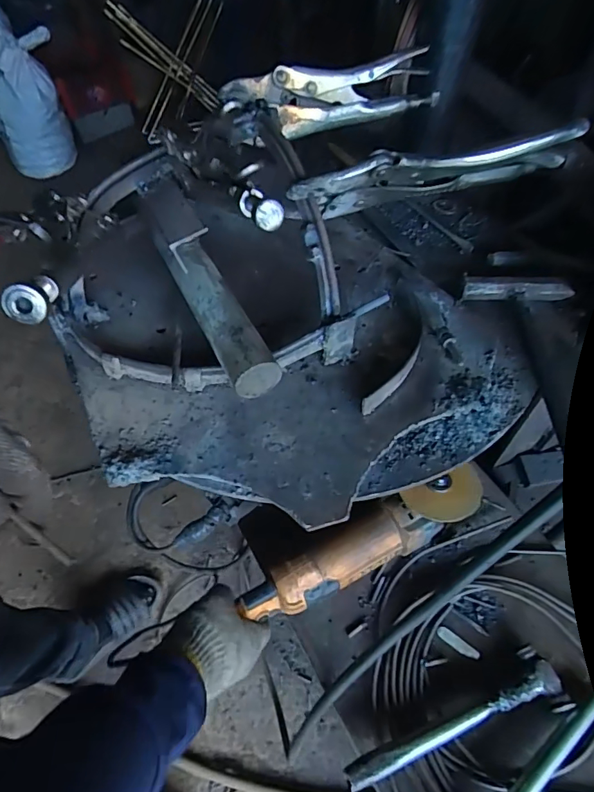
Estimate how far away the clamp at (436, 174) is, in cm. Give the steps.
Edges: (284, 197), (586, 134)
Real size across the view ~ 21.1 cm
Apparent size = sqrt((586 - 284)**2 + (197 - 134)**2) = 309 px
Focal length ~ 470 px
Distance from the camera = focal length * real size / apparent size = 470 * 21.1 / 309 = 32.1 cm
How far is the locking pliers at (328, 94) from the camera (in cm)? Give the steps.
Edges: (219, 100), (427, 49)
Real size across the view ~ 17.2 cm
Apparent size = sqrt((427 - 219)**2 + (100 - 49)**2) = 214 px
Distance from the camera = focal length * real size / apparent size = 470 * 17.2 / 214 = 37.8 cm
